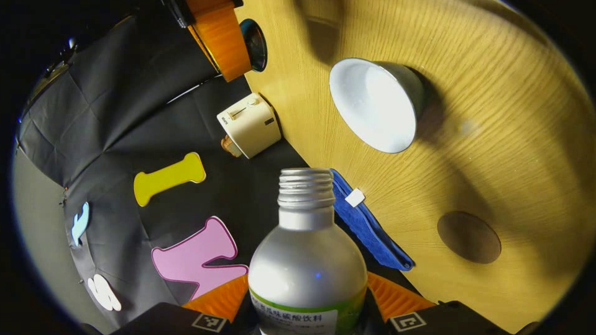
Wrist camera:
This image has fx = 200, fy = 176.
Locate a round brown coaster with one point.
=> x=468, y=237
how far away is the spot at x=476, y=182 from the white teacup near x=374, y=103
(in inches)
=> Between the white teacup near x=374, y=103 and the spot at x=476, y=182, the distance is 4.9 in.
